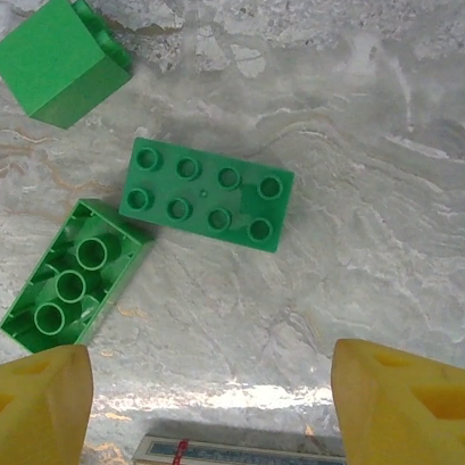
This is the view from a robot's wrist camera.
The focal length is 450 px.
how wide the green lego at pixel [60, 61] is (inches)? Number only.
1.7
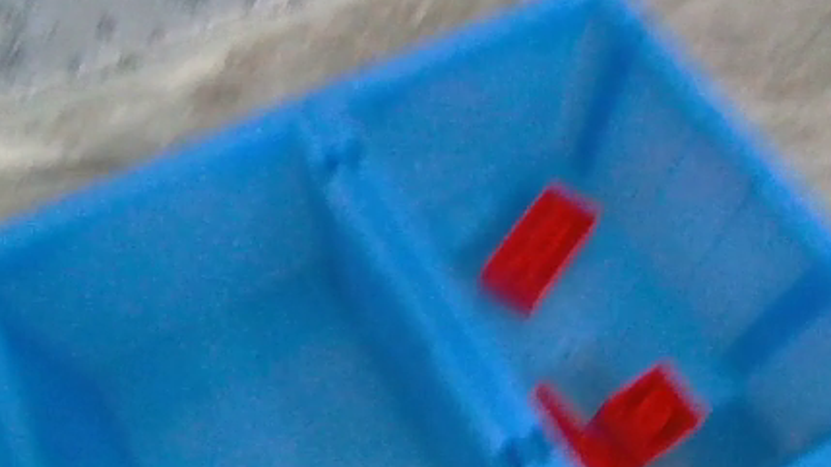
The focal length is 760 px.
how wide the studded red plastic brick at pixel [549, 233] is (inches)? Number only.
1.3
